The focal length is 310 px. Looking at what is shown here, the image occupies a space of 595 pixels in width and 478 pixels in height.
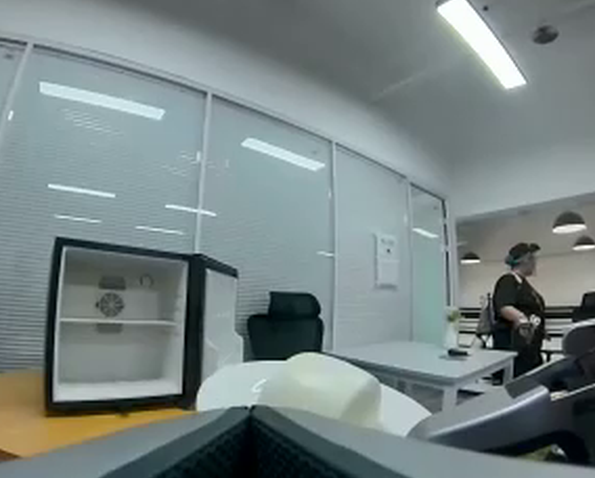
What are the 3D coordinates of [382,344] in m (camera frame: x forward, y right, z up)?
(2.327, 0.658, -0.796)

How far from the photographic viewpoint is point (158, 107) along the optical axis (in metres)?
1.56

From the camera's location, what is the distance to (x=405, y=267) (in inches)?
110.03

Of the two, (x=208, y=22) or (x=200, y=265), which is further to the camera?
(x=208, y=22)

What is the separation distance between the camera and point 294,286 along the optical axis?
1.95 metres

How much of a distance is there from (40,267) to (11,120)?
71.6 cm

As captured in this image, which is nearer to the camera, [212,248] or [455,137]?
[212,248]

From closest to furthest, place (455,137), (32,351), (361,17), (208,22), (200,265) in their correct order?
(200,265), (32,351), (208,22), (361,17), (455,137)

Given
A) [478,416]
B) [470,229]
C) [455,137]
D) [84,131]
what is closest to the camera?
[478,416]

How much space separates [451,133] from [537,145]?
905 mm

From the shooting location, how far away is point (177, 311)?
2.974ft

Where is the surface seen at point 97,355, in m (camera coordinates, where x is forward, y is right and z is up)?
(0.830, -0.622, -0.367)

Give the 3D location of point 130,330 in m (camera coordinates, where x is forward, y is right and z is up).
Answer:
(0.919, -0.542, -0.300)

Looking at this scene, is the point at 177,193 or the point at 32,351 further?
the point at 177,193

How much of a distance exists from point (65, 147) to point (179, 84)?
0.76 m

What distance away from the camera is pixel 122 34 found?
146.4 centimetres

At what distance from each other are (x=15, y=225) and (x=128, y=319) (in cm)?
73.8

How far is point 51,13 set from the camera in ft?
3.96

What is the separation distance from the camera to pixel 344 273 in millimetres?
2249

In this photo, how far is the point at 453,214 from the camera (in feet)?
11.56

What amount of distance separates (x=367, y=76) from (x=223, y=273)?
242.8 centimetres

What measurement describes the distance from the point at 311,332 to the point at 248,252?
0.59 m

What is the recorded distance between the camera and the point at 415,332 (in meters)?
2.79
